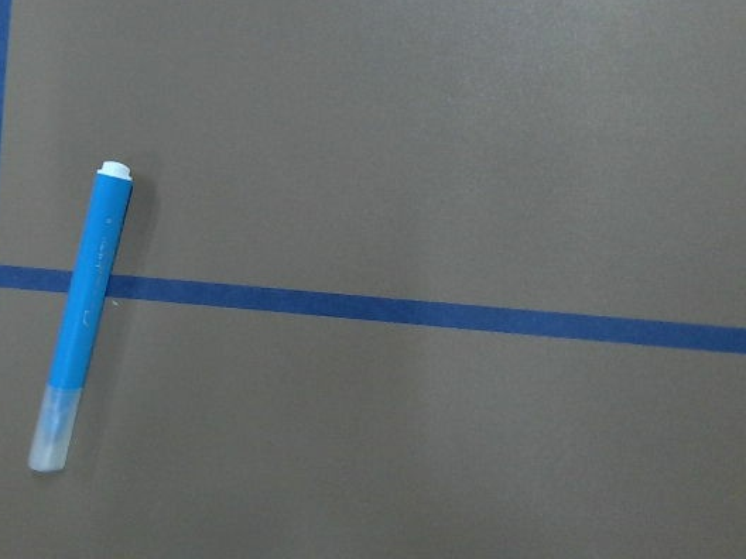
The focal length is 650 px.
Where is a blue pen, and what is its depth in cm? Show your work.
Location: (113, 184)
Edges: (45, 471), (118, 163)
Size in the image = √((118 - 45)² + (471 - 163)²) = 317 px
Real size ≈ 13.4 cm
Distance from the camera = focal length × real size / size in the image = 650 × 13.4 / 317 = 27.5 cm
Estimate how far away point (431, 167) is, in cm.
27.1
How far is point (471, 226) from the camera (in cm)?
26.8
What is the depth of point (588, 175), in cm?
26.3
